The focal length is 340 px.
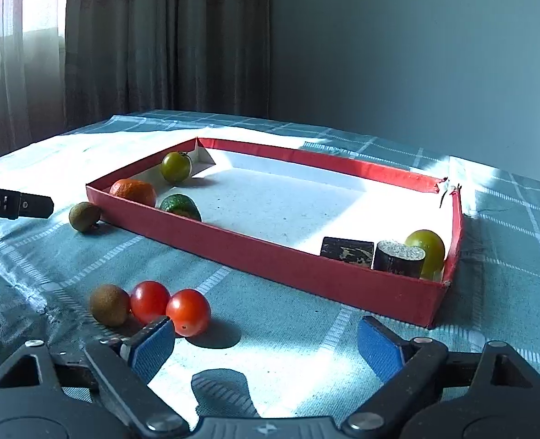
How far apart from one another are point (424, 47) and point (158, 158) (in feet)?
3.242

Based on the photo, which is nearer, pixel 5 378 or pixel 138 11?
pixel 5 378

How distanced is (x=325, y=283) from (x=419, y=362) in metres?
0.136

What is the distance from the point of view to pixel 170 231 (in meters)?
0.257

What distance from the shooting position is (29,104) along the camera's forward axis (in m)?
0.799

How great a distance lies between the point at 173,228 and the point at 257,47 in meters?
1.294

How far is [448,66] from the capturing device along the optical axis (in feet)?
3.014

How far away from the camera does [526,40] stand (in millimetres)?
705

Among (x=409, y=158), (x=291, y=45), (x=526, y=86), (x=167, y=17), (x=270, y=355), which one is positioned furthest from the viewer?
(x=291, y=45)

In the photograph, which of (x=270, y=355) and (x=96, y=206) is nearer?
(x=270, y=355)

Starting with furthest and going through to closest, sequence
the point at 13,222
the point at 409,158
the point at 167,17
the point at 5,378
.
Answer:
1. the point at 167,17
2. the point at 409,158
3. the point at 13,222
4. the point at 5,378

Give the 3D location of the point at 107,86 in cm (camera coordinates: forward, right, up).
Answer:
(96.8, -52.4, 44.0)

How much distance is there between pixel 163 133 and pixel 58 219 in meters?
0.329

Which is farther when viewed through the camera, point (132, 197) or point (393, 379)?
point (132, 197)

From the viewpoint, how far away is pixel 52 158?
476mm

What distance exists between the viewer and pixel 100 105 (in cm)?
99.4

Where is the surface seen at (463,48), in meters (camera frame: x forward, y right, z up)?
(0.861, 0.606, 0.545)

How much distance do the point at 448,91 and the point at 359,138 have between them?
23.18 inches

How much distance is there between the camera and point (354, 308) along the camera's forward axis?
21.1 cm

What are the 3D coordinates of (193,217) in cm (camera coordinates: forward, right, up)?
(27.0, -6.1, 0.2)

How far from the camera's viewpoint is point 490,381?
0.203 feet

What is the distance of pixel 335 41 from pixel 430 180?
3.388ft

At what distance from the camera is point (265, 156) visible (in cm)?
40.7
